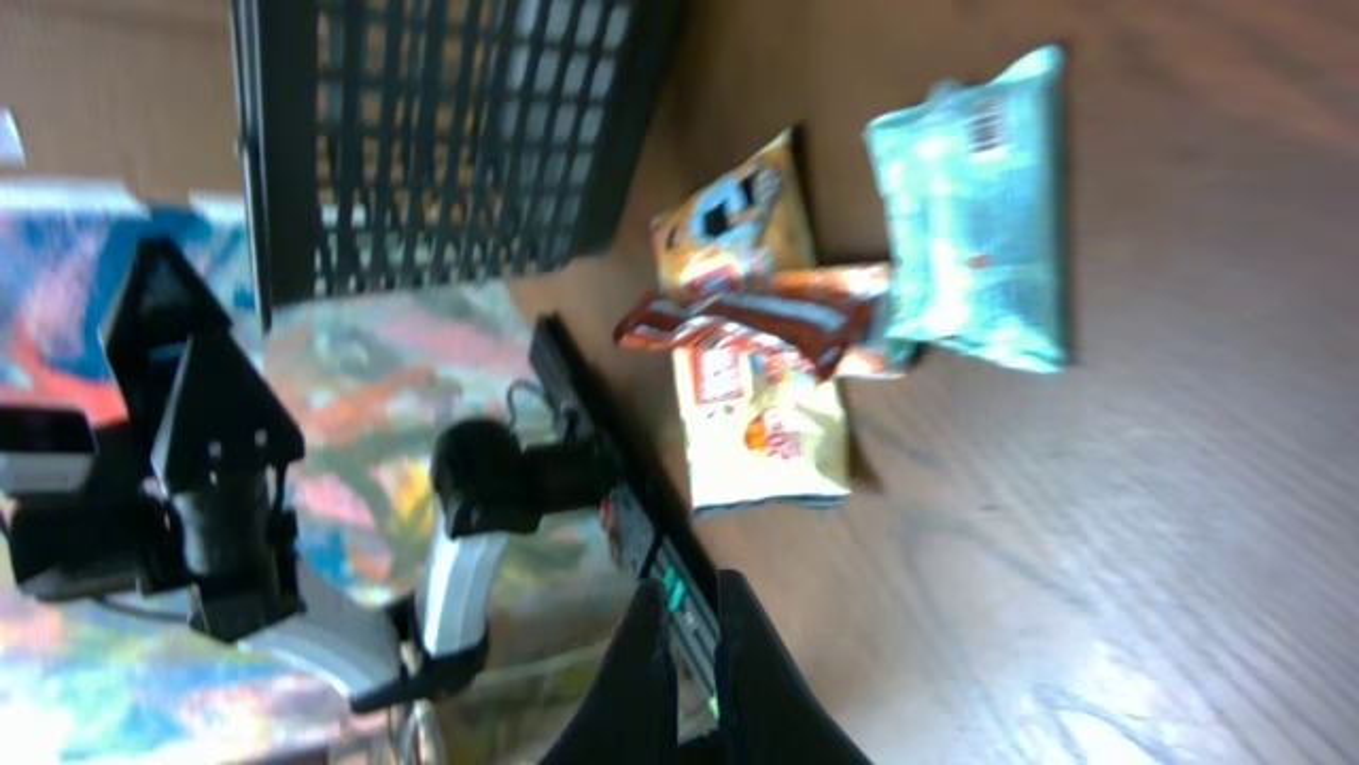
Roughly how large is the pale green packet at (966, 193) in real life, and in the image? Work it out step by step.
Physical size ≈ 11.7 cm
Edges: (964, 85), (969, 353)
Apparent size = √((969 - 964)² + (353 - 85)²) = 268 px
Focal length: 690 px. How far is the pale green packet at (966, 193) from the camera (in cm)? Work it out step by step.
Distance = focal length · physical size / apparent size = 690 · 11.7 / 268 = 30.1 cm
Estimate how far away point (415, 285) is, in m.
0.541
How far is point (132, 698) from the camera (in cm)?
122.5
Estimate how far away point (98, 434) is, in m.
0.392
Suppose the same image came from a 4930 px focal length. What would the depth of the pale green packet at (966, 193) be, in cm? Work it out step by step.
Distance = focal length · physical size / apparent size = 4930 · 11.7 / 268 = 215.2 cm
